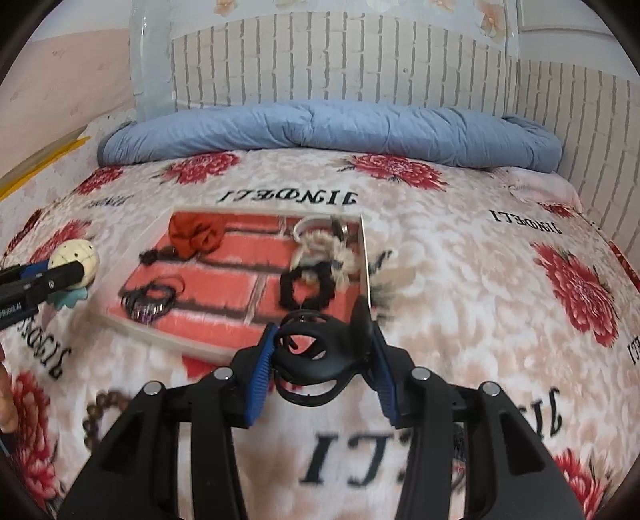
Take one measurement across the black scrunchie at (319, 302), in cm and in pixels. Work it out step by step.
Real span ≈ 6.1 cm
Opposite edges: (280, 286), (335, 285)
Span in the image = √((335 − 280)² + (286 − 285)²) = 55 px
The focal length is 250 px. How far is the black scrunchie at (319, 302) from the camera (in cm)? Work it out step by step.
Depth = focal length × real span ÷ span in the image = 250 × 6.1 ÷ 55 = 27.7 cm
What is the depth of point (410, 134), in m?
0.67
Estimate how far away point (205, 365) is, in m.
0.20
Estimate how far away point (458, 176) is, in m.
0.63
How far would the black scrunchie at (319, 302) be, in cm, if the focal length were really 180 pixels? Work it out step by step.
Depth = focal length × real span ÷ span in the image = 180 × 6.1 ÷ 55 = 20.0 cm
